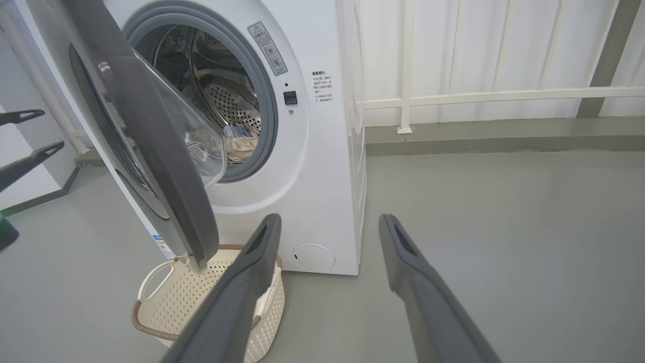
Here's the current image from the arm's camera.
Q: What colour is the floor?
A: The floor is grey.
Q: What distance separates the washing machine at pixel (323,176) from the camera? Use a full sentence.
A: The distance between the lens and the washing machine at pixel (323,176) is 45.4 centimeters.
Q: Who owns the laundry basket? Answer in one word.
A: Unknown
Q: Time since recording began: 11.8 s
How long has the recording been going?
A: The recording has been going for 11.8 seconds.
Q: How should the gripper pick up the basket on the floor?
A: Grasp it firmly by its rim or a handle and lift slowly, keeping it clear of the open door above it.
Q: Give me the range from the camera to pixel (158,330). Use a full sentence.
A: The distance from the camera to pixel (158,330) is 45.8 centimeters.
